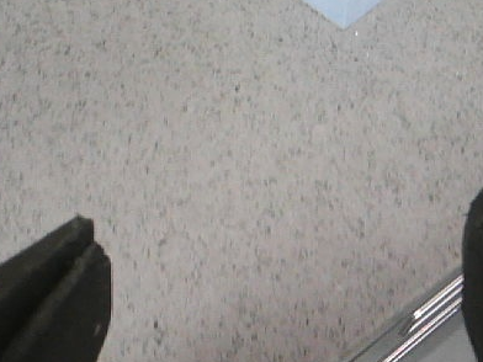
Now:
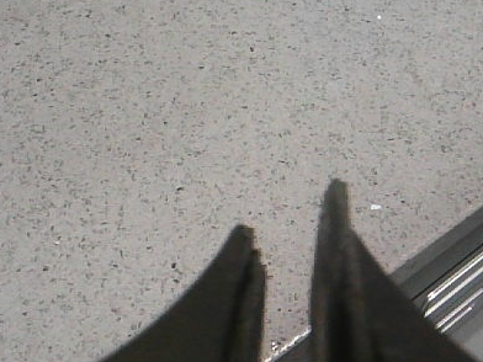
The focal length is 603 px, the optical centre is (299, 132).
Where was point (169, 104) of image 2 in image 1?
[151, 149]
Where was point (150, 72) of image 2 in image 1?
[132, 114]
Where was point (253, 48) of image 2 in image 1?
[238, 88]
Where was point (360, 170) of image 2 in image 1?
[346, 220]
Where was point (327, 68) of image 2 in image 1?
[314, 110]
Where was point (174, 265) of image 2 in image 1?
[156, 324]
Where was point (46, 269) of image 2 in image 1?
hidden
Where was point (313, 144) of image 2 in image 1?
[299, 193]
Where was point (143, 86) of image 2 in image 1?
[124, 130]
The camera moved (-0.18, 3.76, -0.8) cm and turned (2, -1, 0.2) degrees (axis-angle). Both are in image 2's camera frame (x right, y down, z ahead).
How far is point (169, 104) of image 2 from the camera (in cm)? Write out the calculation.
In image 1: (151, 149)
Lens distortion: small
With the camera's turn undone = (151, 149) rotated by (-2, 1, -0.2) degrees = (162, 170)
Parallax in y = 170 - 104 = 66 px
Pixels from centre = 170 - 132 = 38 px
Depth = (focal length * move down - pixels from centre * move ahead) / parallax = (603 * 3.76 - 38 * (-0.8)) / 66 = (2267.28 - (-30.4)) / 66 = 2297.68 / 66 = 34.8 cm
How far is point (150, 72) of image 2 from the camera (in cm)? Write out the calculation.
In image 1: (132, 114)
Lens distortion: small
With the camera's turn undone = (132, 114) rotated by (-2, 1, -0.2) degrees = (143, 136)
Parallax in y = 136 - 72 = 64 px
Pixels from centre = 136 - 132 = 4 px
Depth = (focal length * move down - pixels from centre * move ahead) / parallax = (603 * 3.76 - 4 * (-0.8)) / 64 = (2267.28 - (-3.2)) / 64 = 2270.48 / 64 = 35.5 cm
